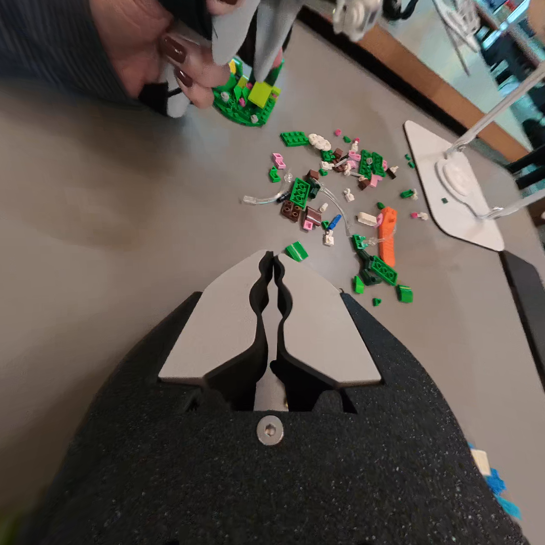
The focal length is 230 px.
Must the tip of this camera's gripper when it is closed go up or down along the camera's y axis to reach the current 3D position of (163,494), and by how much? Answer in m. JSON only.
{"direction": "down", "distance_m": 0.050}

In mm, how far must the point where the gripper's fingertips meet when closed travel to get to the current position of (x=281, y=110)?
210

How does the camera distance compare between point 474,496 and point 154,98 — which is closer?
point 474,496

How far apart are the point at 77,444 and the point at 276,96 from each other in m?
0.303

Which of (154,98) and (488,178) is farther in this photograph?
(488,178)

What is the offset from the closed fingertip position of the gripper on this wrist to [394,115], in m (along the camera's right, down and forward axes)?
(0.203, -0.252, 0.239)

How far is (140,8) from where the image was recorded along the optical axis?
12.0cm

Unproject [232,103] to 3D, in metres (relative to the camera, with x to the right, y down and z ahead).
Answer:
(-0.039, -0.161, 0.218)

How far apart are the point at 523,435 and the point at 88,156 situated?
45.2cm

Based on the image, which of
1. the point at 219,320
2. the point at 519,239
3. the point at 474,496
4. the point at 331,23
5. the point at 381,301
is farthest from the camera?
the point at 519,239

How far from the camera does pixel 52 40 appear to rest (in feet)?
0.413

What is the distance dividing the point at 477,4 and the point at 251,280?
434.0 centimetres

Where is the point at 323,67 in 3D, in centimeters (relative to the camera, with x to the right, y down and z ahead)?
(7.5, -30.5, 34.0)

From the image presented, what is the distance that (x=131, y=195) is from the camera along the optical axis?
15.7cm

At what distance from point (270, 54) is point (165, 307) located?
0.551 feet

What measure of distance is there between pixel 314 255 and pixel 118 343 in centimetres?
15.6

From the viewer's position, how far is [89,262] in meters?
0.133

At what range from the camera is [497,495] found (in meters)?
0.184

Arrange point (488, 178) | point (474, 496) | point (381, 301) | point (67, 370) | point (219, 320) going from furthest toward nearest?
point (488, 178), point (381, 301), point (67, 370), point (219, 320), point (474, 496)

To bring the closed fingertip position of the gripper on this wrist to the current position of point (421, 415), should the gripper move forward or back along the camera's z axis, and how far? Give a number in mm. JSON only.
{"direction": "back", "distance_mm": 87}

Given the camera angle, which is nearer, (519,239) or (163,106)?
(163,106)

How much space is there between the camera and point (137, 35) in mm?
131

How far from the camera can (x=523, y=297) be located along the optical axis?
33.3 cm

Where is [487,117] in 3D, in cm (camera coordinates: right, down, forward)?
(32.7, -23.6, 34.8)

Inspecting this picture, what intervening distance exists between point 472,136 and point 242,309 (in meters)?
0.505

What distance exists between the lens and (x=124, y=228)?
5.81 inches

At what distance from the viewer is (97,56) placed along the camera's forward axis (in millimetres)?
134
